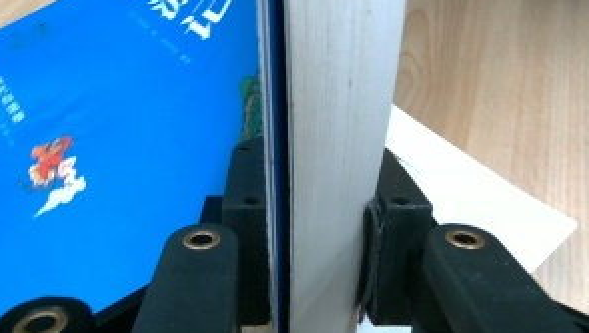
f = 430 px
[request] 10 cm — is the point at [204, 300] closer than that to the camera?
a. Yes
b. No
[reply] a.
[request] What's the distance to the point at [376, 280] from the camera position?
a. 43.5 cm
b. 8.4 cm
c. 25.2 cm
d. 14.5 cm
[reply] b.
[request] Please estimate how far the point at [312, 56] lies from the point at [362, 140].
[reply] 1.9 cm
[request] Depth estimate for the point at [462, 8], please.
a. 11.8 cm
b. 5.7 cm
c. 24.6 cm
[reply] c.
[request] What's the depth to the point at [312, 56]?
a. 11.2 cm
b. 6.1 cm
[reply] b.
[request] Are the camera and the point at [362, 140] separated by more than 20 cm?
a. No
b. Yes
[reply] a.
